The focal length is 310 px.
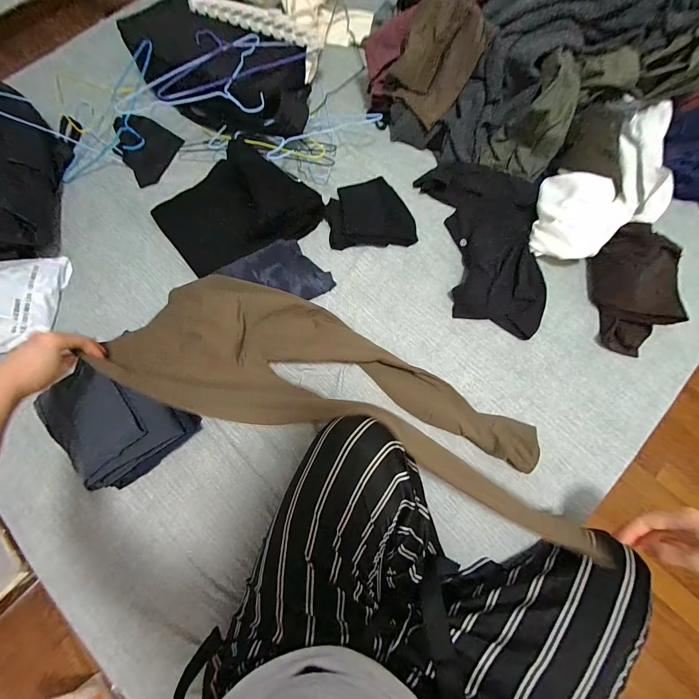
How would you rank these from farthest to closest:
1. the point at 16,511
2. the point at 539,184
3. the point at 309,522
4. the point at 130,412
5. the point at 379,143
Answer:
the point at 379,143
the point at 539,184
the point at 16,511
the point at 130,412
the point at 309,522

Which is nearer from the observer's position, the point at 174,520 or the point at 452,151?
the point at 174,520

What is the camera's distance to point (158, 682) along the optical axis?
0.457 m

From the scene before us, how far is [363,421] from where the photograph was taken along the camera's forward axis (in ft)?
1.377

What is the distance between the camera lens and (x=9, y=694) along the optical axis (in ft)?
2.483

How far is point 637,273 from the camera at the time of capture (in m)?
0.577

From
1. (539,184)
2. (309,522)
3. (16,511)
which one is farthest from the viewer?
(539,184)

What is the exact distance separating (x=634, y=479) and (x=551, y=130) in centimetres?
99.0

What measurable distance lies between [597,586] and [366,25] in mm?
1336

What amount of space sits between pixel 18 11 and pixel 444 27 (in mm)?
2329

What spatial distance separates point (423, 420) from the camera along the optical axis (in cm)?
55.3

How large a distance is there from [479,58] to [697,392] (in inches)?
44.67

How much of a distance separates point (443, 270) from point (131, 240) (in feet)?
2.292

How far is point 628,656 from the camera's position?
0.383 m

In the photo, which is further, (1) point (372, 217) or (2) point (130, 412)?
(1) point (372, 217)

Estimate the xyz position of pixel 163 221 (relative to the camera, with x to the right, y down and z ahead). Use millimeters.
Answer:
(-417, -286, 684)

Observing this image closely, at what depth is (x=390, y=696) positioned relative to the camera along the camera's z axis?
1.056 ft

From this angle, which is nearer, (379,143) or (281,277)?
(281,277)

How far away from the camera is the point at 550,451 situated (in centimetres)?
53.7

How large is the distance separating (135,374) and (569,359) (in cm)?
77.2

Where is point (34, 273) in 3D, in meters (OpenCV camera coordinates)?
(-0.657, -0.158, 0.630)

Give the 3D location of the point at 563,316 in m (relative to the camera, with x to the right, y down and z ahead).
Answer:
(0.424, -0.066, 0.621)

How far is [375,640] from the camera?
1.285ft
